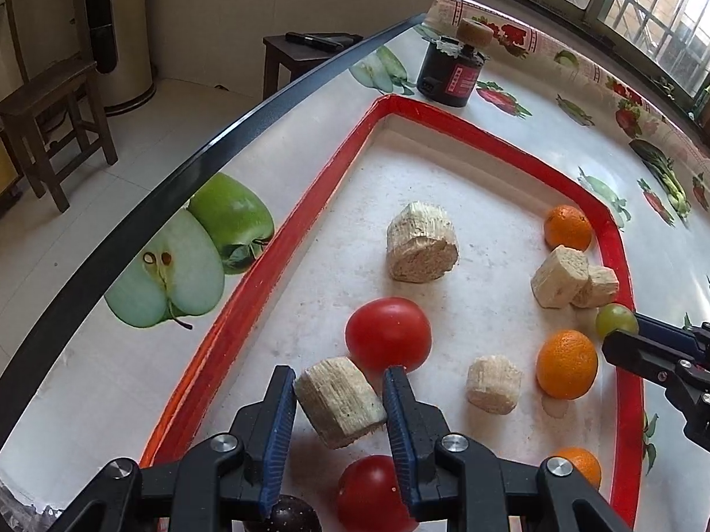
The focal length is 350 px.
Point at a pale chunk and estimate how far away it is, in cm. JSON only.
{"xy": [338, 407], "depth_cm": 10.4}
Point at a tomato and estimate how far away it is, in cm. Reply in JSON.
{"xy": [372, 499], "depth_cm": 9.5}
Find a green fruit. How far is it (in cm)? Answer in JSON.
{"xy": [613, 319], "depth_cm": 14.4}
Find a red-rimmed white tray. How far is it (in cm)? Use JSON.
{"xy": [293, 229], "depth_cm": 15.3}
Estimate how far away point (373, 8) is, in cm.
106.1
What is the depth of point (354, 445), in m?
0.130
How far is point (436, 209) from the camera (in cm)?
16.7
